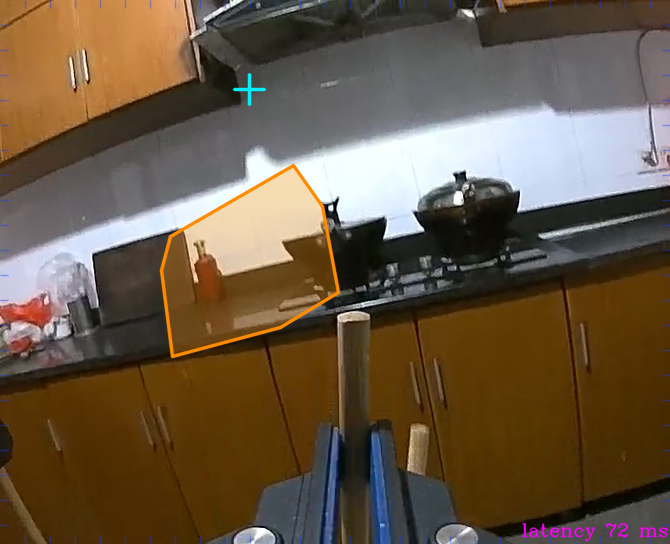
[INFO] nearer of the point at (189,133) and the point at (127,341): the point at (127,341)
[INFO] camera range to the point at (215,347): 1.34 m
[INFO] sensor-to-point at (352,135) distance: 1.80 m
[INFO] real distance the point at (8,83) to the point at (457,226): 1.67 m
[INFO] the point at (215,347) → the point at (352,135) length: 0.90 m
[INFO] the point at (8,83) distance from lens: 1.58 m
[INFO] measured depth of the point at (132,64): 1.50 m
